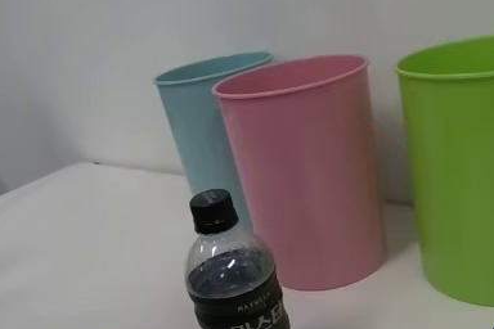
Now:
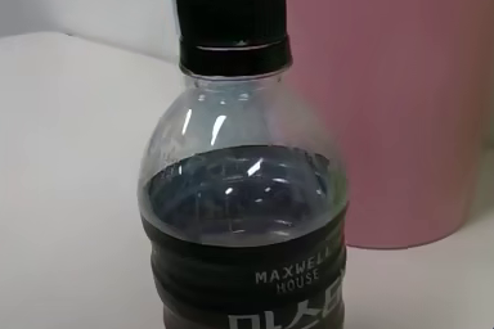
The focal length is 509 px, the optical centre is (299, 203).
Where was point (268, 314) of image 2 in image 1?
[246, 324]
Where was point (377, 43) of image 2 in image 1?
[296, 175]
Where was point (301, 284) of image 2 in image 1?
[258, 309]
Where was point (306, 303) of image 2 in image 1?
[263, 317]
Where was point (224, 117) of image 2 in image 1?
[216, 246]
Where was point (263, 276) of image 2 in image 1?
[241, 308]
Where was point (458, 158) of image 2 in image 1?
[363, 226]
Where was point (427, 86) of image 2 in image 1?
[330, 192]
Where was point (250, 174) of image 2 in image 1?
[229, 267]
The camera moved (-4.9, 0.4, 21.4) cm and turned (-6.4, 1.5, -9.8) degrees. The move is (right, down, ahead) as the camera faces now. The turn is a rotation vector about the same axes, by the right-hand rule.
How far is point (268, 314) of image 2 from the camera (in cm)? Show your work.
Match in image 1: (246, 324)
Lens distortion: small
Without the rotation = (246, 324) rotated by (6.4, -1.5, 9.8) degrees = (219, 254)
Shift in y = 254 - 314 = -60 px
Pixels from centre = 254 - 203 = 51 px
Depth = (focal length * move down - pixels from centre * move ahead) / shift = (509 * 0.4 - 51 * 21.4) / (-60) = (203.6 - 1091.4) / (-60) = -887.8 / (-60) = 14.8 cm
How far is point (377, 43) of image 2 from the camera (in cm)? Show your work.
Match in image 1: (296, 175)
Lens distortion: small
Without the rotation = (296, 175) rotated by (6.4, -1.5, 9.8) degrees = (292, 116)
Shift in x = 292 - 377 = -85 px
Pixels from centre = 292 - 299 = -7 px
Depth = (focal length * move right - pixels from centre * move ahead) / shift = (509 * (-4.9) - (-7) * 21.4) / (-85) = (-2494.1 - (-149.8)) / (-85) = -2344.3 / (-85) = 27.6 cm
